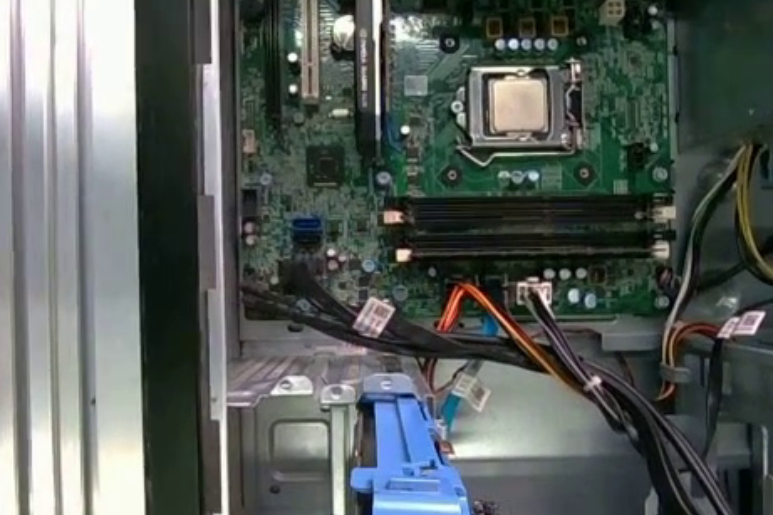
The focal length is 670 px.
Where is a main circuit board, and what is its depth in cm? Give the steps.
Pixel: (537, 0)
Edges: (240, 104), (668, 104)
Size in the image = 668 − 240 = 428 px
Real size ≈ 24.2 cm
Depth = focal length × real size / size in the image = 670 × 24.2 / 428 = 37.9 cm
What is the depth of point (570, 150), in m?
0.371
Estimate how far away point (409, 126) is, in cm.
37.3
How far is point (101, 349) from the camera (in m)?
0.392
